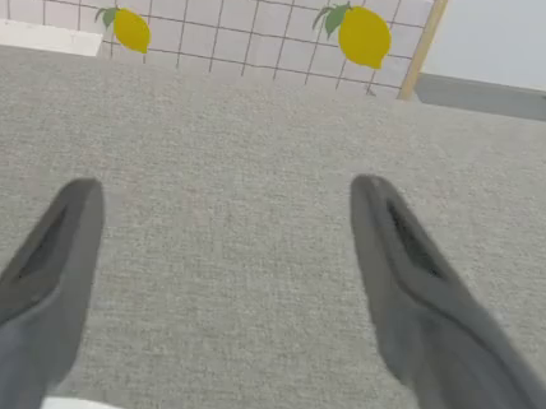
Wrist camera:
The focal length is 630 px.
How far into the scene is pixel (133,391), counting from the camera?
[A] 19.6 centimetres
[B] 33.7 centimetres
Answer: A
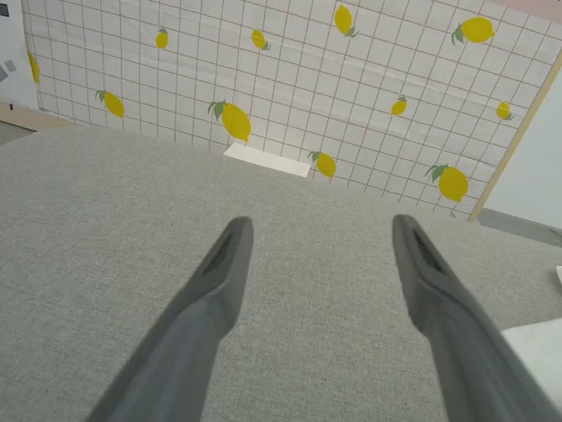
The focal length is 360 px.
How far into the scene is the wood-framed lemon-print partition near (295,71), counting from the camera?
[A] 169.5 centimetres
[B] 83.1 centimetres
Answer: B
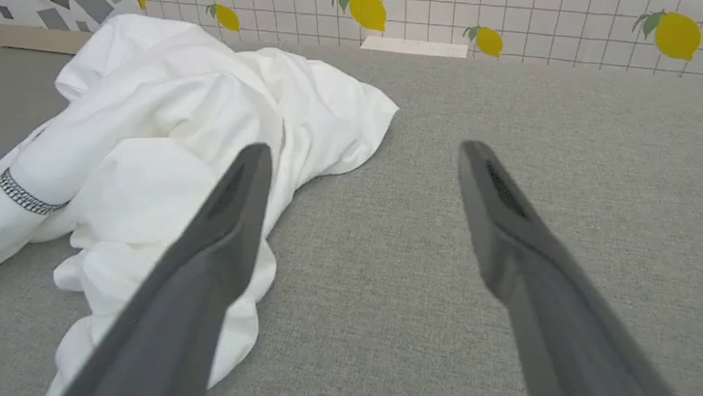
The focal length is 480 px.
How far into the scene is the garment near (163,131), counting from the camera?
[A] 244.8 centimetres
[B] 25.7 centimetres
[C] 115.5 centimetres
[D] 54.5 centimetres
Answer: B
